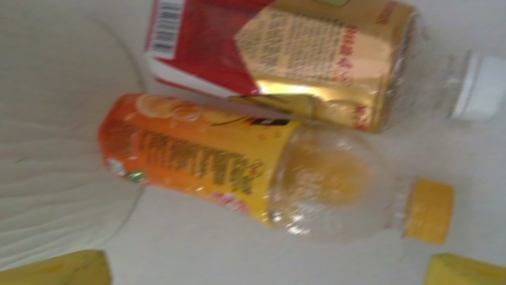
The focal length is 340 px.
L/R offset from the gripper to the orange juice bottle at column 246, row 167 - 1cm to the left
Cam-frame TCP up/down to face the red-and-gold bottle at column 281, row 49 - up
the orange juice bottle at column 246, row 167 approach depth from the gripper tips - 8cm
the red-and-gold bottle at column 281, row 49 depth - 16cm
